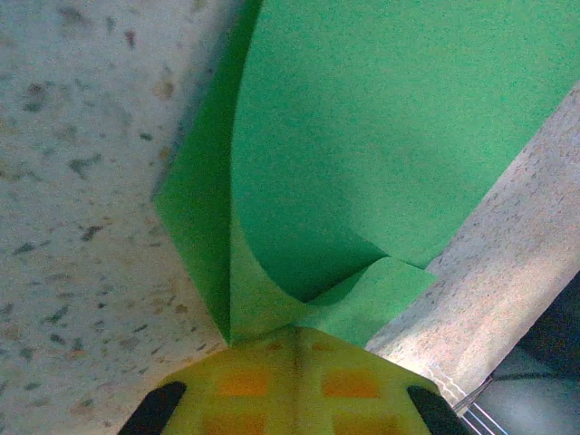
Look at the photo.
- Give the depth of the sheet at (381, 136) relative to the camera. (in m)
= 0.070
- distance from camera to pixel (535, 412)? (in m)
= 0.567
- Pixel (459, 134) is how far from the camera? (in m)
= 0.087
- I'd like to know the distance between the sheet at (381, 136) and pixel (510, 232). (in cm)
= 13.1
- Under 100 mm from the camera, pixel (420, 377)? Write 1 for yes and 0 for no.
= 1
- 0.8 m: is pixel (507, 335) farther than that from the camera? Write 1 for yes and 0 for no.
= 0
